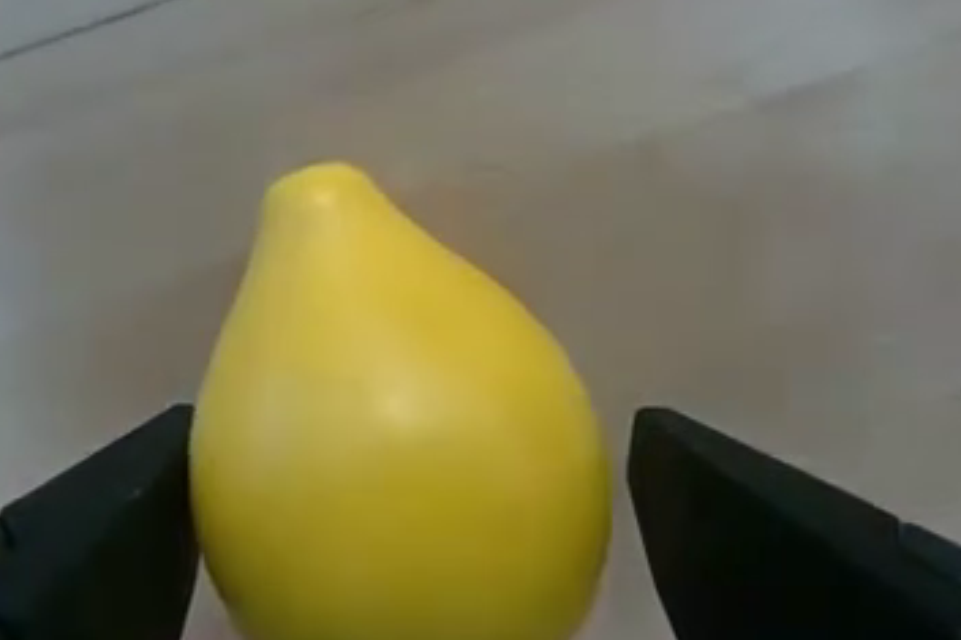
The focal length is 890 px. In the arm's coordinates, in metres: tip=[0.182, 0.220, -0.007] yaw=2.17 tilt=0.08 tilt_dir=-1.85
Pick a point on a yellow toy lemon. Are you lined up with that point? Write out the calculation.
Yellow toy lemon: pixel (401, 486)
Where the gripper would land: (439, 453)
Offset right in the image ≈ -0.005 m
Offset up in the image ≈ 0.008 m (measured in the arm's xy plane; from this camera angle, the point appears below the landing spot)
Image right, in the arm's axes = (cos(yaw), sin(yaw)) = (cos(2.17), sin(2.17)) = (-0.564, 0.826)
Image up, in the arm's axes = (-sin(yaw), cos(yaw)) = (-0.826, -0.564)
Move = offset right × image right + offset up × image up = -0.005 × (-0.564, 0.826) + 0.008 × (-0.826, -0.564) = (-0.004, -0.009) m
New position = tip + move = (0.182, 0.220) + (-0.004, -0.009) = (0.178, 0.211) m
Distance to move = √((-0.004)² + (-0.009)²) = 0.010 m
Lined up (within 0.02 m)? 0.010 < 0.02, so yes
